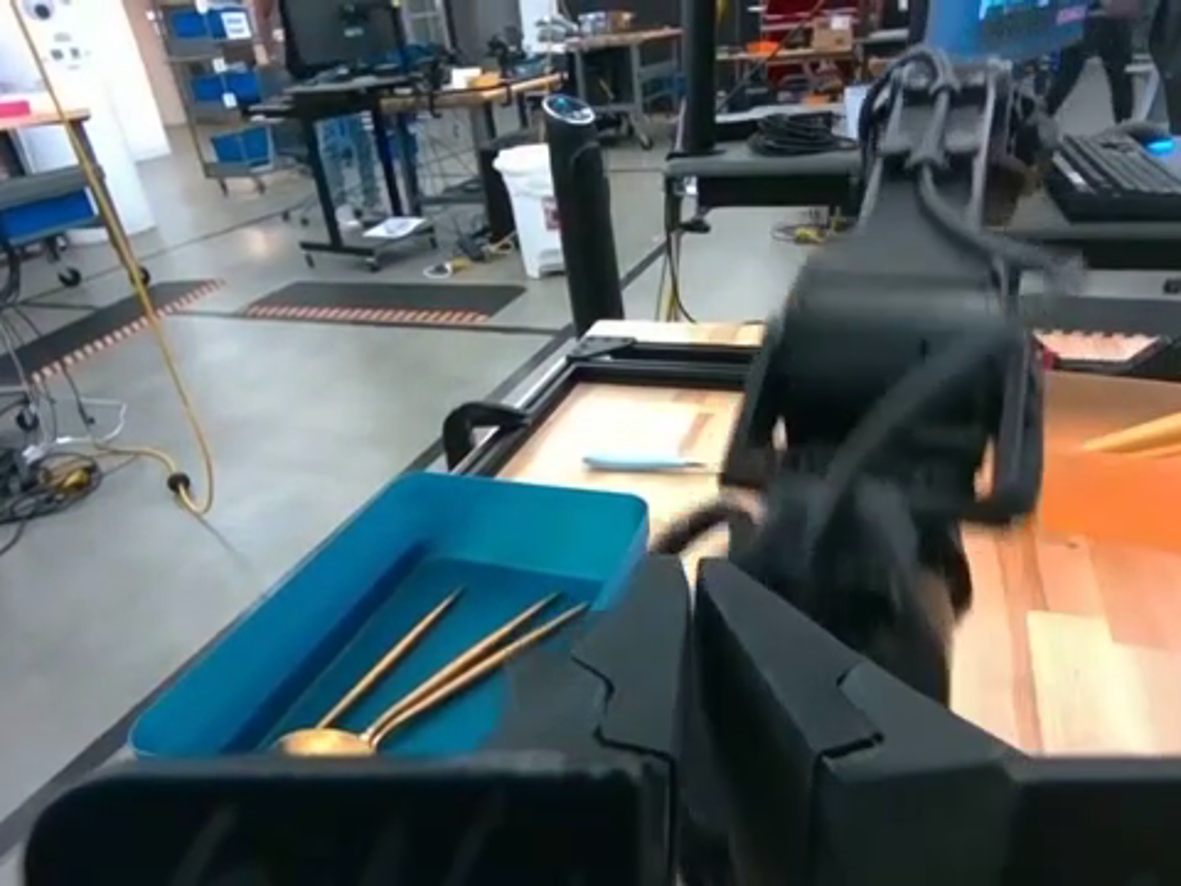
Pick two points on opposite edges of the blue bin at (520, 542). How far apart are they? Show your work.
Physical size: about 28.4 cm
Edges: (136, 721), (608, 492)
Size in the image = sqrt((608 - 136)^2 + (721 - 492)^2) = 525 px
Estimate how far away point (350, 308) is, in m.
3.82
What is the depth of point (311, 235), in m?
4.88
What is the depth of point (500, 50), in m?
4.73
